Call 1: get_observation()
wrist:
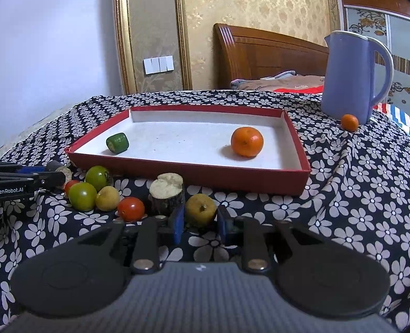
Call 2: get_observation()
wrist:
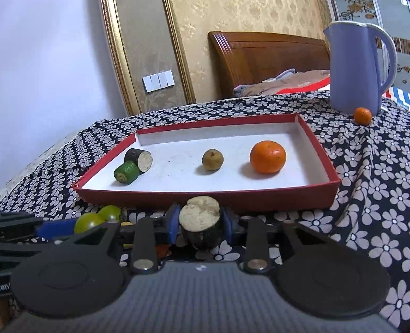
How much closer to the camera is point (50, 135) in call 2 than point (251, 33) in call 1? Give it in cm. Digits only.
36

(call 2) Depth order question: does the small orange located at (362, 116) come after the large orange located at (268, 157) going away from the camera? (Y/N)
Y.

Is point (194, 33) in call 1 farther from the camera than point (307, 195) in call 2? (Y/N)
Y.

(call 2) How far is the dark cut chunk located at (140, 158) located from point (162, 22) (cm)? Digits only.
102

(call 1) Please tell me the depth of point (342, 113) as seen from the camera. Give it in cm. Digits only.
38

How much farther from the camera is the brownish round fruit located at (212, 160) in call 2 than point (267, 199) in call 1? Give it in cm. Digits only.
5

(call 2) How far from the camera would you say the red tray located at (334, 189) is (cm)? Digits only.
15

